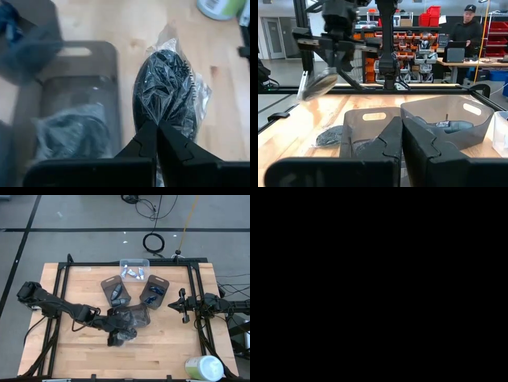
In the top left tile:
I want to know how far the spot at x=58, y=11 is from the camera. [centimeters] 38.9 cm.
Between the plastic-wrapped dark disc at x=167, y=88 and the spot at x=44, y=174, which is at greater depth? The plastic-wrapped dark disc at x=167, y=88.
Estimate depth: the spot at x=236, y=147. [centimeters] 27.5 cm.
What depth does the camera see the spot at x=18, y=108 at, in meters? 0.292 m.
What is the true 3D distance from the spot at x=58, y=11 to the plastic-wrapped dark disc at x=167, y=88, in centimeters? 37.1 cm.
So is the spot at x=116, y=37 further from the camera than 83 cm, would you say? No.
